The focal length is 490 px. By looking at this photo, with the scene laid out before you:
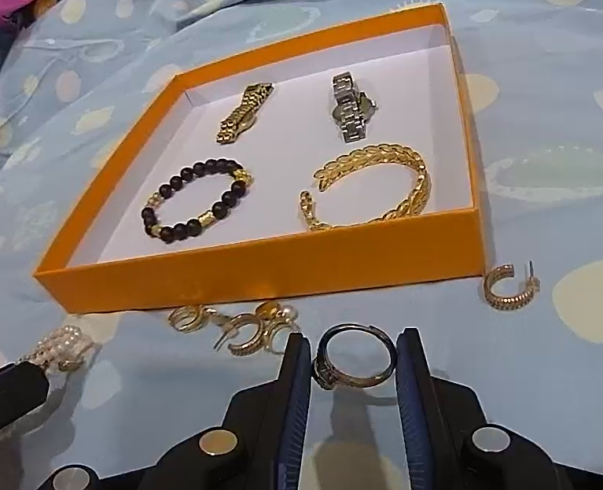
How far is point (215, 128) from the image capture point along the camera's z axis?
0.324 m

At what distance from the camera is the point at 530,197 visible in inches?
6.94

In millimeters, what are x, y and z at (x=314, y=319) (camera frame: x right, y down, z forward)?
(4, 27, 177)

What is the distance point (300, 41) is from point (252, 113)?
6.2 cm

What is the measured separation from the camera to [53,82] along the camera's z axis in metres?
0.613

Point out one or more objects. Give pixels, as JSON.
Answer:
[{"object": "single gold hoop earring", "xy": [509, 287]}, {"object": "silver ring", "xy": [356, 328]}]

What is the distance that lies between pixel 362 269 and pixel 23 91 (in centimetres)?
68.4

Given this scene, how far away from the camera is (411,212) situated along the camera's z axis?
0.193 meters

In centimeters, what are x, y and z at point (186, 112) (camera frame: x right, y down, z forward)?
(-9.0, -10.0, 35.9)

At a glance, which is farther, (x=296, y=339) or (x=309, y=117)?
(x=309, y=117)

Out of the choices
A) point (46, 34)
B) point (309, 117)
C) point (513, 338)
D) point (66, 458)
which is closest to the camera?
point (513, 338)

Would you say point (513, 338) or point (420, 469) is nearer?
point (420, 469)

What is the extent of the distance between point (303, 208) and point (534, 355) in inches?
4.76

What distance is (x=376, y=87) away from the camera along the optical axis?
0.283 metres

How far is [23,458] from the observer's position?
0.595ft

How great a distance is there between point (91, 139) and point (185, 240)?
0.752 ft

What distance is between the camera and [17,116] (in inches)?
24.81

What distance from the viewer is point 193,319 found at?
19.7cm
